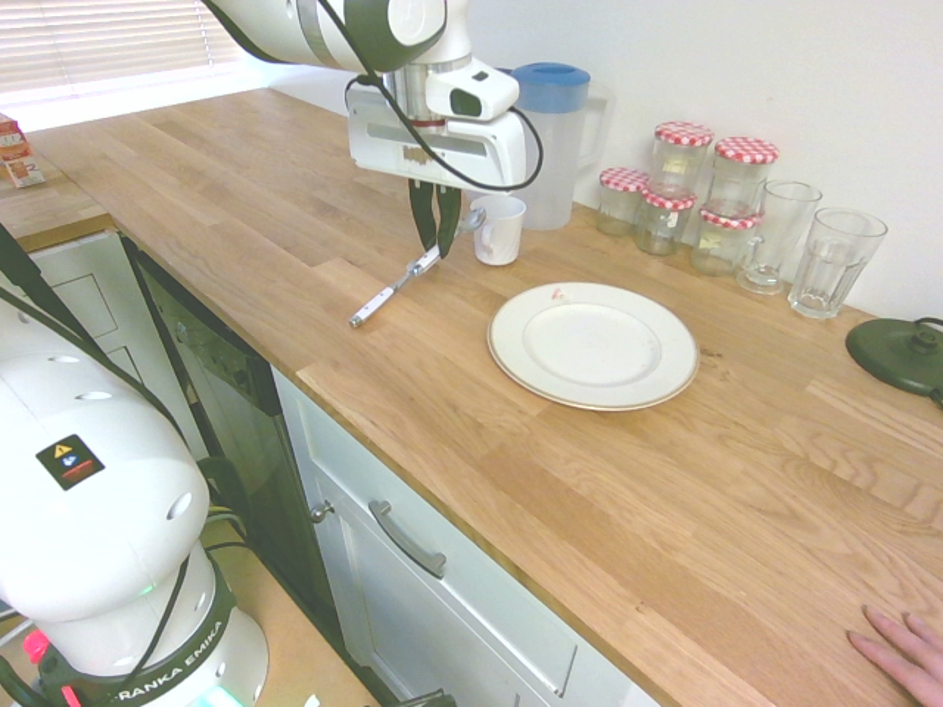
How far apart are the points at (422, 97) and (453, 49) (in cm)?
4.9
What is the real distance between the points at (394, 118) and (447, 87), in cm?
8.6
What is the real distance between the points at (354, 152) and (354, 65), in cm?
18.4
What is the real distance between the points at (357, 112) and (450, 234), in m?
0.160
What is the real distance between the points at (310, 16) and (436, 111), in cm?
14.1
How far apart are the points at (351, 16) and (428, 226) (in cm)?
26.5
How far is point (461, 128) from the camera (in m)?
0.551
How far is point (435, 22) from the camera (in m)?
0.458
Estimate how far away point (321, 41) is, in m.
0.442
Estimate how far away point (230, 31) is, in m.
0.479
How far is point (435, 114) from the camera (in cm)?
54.1
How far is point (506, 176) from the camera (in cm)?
56.4
